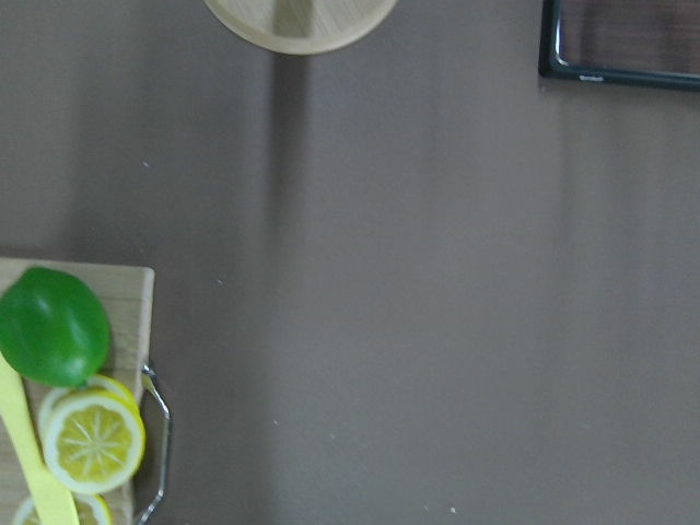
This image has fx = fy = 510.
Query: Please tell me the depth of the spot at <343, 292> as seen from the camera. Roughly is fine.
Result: 34 centimeters, roughly.
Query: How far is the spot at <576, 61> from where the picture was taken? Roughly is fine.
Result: Its depth is about 34 centimeters.
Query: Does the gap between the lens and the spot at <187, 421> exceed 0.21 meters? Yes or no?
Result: yes
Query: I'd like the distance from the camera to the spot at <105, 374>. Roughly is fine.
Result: I'd say 31 centimeters.
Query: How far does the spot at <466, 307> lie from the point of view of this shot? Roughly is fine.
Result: The depth is 34 centimeters.
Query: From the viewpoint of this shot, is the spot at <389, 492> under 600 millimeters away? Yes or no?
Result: yes
